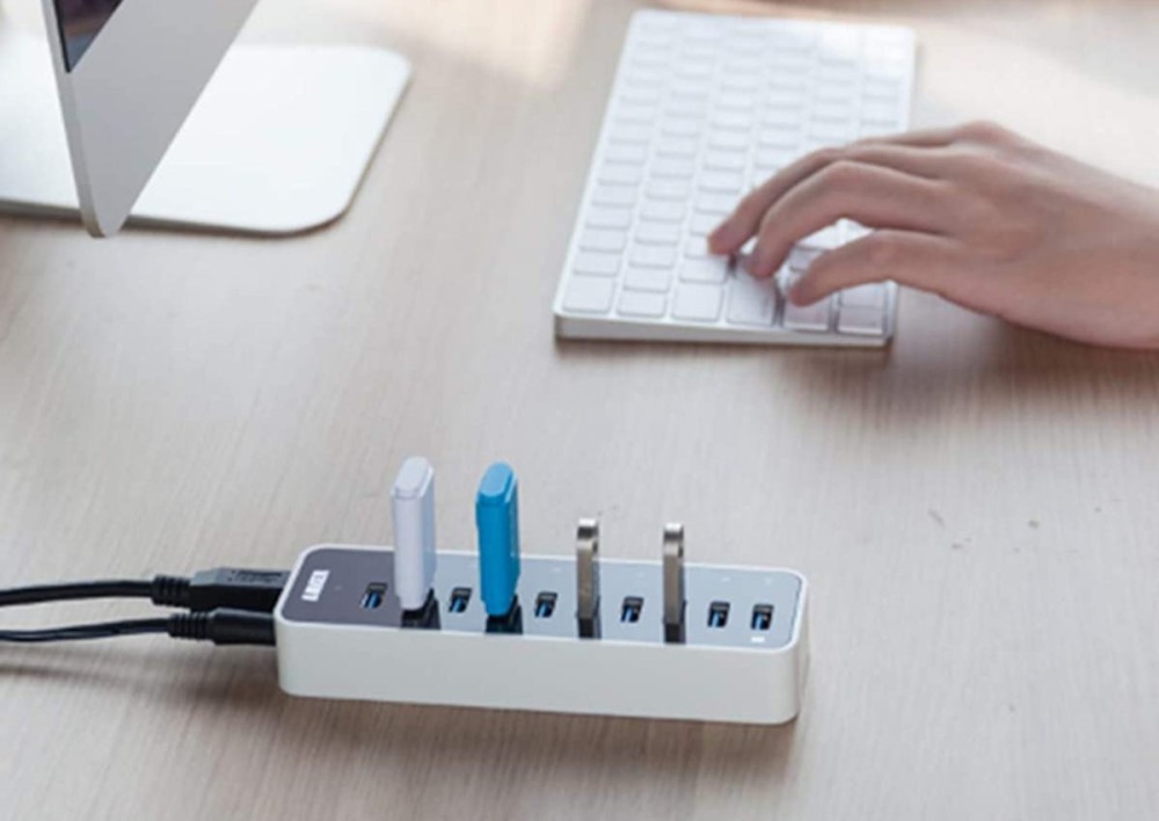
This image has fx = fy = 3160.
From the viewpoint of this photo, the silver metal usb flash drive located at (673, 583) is 0.94 m away.
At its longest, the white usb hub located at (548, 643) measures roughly 0.16 m.
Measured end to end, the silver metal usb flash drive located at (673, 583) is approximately 0.04 m.
